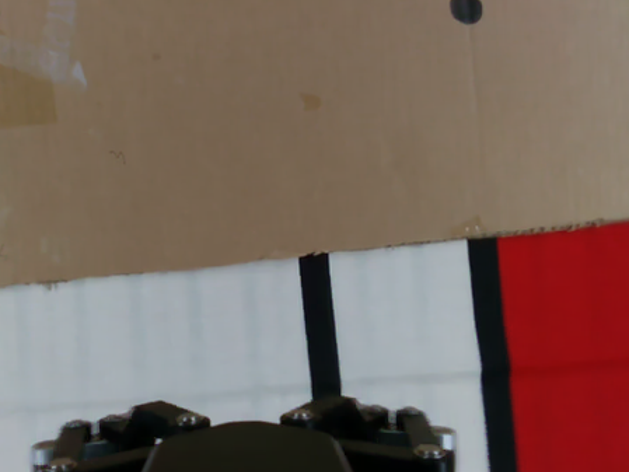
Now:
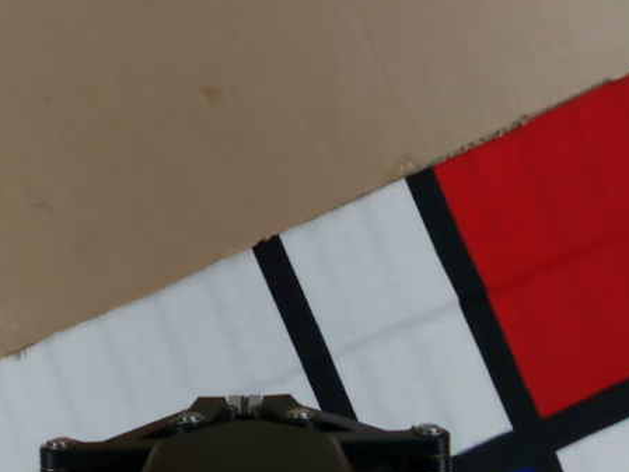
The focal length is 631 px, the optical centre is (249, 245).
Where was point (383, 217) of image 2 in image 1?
[433, 269]
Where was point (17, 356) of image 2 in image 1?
[47, 287]
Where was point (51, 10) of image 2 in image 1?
out of view
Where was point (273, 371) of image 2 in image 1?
[281, 381]
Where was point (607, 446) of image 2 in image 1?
out of view
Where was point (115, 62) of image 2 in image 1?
[229, 41]
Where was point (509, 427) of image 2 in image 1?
out of view
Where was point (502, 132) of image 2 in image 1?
[574, 227]
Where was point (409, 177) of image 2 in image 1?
[472, 240]
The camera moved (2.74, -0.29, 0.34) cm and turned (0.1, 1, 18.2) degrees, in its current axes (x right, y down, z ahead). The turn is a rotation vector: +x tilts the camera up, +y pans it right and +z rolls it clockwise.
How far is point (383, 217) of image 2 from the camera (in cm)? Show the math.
Match in image 1: (433, 269)
Lens distortion: small
Corrected for the turn = (433, 269) rotated by (-0.1, -1, -18.2) degrees = (420, 213)
Disparity in x = 420 - 383 = 37 px
Pixels from centre = 420 - 249 = 171 px
Depth = (focal length * move right - pixels from centre * move ahead) / disparity = (631 * 2.74 - 171 * 0.34) / 37 = (1728.94 - 58.14) / 37 = 1670.8 / 37 = 45.2 cm
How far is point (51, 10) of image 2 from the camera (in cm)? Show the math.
Match in image 1: out of view, so can't triangulate
Estimated depth: about 43.7 cm
